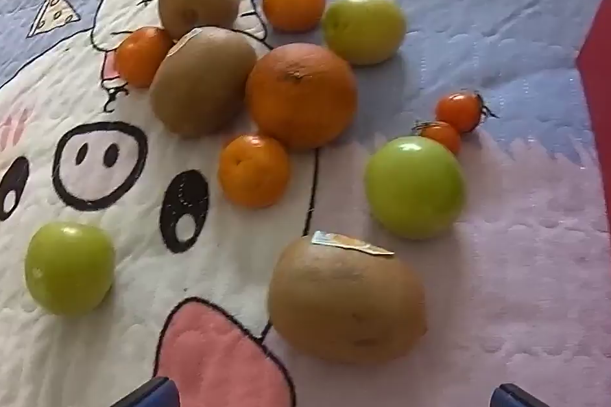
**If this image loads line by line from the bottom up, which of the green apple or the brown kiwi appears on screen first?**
the brown kiwi

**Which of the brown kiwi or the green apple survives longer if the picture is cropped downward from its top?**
the brown kiwi

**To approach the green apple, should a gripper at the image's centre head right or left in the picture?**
right

